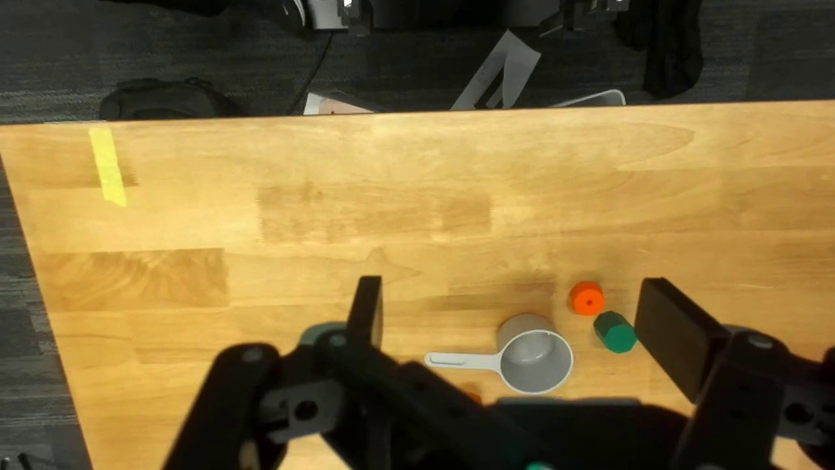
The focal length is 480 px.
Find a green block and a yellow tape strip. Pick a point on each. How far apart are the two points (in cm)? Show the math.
Green block: at (613, 328), depth: about 56.2 cm
Yellow tape strip: at (100, 132), depth: about 52.5 cm
Difference across the image: about 61.8 cm
Depth difference = 56.2 - 52.5 = 3.7 cm
Distance = sqrt(difference across the image^2 + depth difference^2) = sqrt(61.8^2 + 3.7^2) = 61.9 cm
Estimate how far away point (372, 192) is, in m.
0.548
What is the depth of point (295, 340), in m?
0.603
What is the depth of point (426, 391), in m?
0.089
